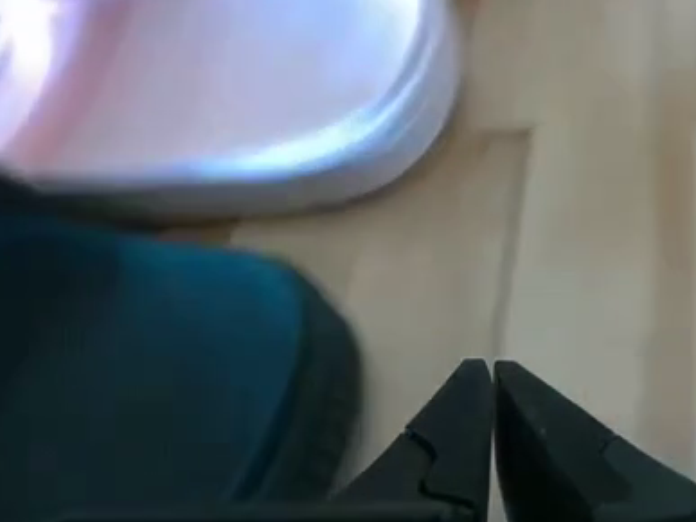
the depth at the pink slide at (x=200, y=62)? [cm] 20.6 cm
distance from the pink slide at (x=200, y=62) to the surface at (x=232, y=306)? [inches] 4.2 in
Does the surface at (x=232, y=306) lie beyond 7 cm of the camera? Yep
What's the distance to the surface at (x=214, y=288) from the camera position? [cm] 14.2 cm
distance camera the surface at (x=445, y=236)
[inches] 6.2 in
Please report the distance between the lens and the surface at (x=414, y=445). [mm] 70 mm
